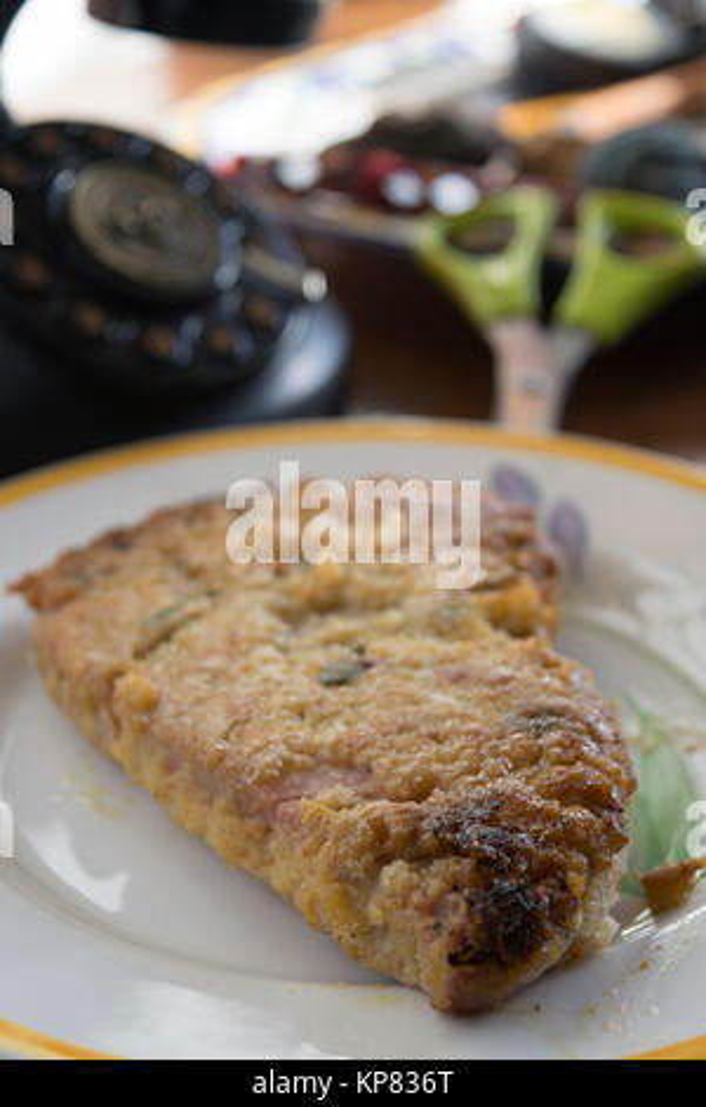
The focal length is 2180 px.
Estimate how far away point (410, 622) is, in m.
0.50
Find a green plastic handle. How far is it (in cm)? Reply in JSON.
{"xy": [497, 267], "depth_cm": 69.9}
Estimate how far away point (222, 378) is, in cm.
62.4
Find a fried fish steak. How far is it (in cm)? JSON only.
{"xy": [358, 740], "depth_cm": 45.3}
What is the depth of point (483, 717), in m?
0.46
